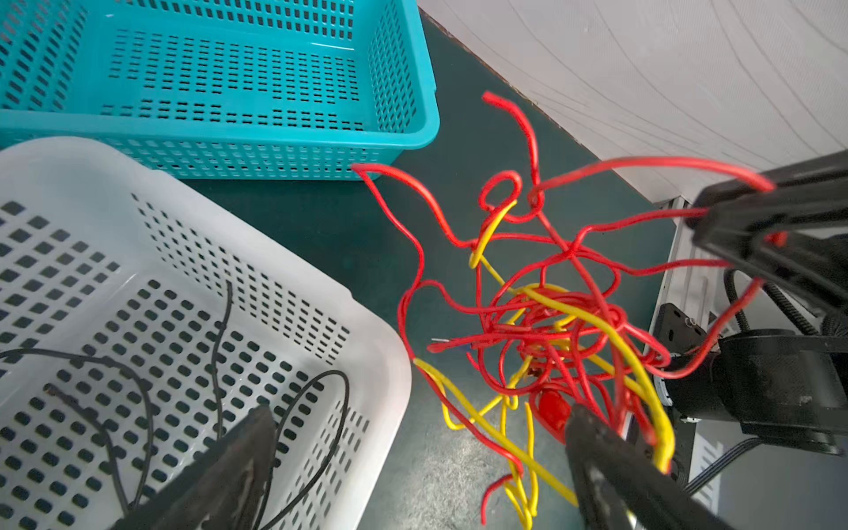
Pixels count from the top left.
(1) Which direction, up or down in its own view, must the hand go to point right at the blue basket located at (225, 89)?
Solution: up
(2) I need to center on the white basket located at (122, 251). Shift left or right?
Solution: left
(3) L/R offset to the blue basket located at (225, 89) from the tips? Answer in centimetres. No need to be exact. Just the number. Positive means right.
Solution: -22
(4) What's the camera's distance to the blue basket located at (225, 89)? Answer in centimetres. No need to be exact. Just the number.
Solution: 33
